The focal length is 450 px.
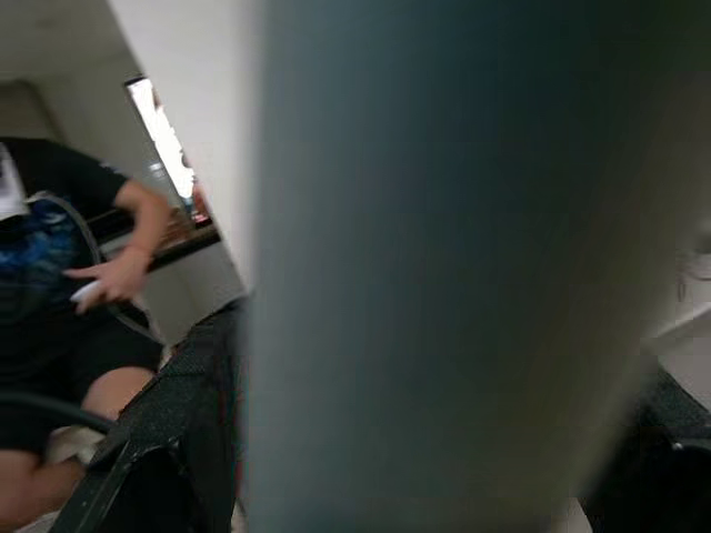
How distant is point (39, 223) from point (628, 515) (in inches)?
41.89

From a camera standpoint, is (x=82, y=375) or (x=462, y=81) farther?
(x=82, y=375)

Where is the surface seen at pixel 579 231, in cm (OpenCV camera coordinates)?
(1.7, -0.2, 3.4)

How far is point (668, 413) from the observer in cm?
6.3

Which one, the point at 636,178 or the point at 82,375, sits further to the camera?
the point at 82,375

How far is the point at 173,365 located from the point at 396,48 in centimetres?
6.3

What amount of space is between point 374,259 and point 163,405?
47 millimetres

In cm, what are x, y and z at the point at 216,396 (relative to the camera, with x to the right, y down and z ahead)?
(-2.2, 2.1, 7.1)

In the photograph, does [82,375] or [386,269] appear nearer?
[386,269]

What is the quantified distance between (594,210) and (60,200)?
1.083 m

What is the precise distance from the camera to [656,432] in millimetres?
62

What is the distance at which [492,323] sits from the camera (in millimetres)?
37

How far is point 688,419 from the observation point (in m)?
0.063

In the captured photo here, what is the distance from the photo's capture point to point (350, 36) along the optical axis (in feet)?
0.106

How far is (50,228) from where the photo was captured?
89.7 cm

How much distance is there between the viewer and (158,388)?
0.070 metres

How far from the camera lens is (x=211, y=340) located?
7.8cm
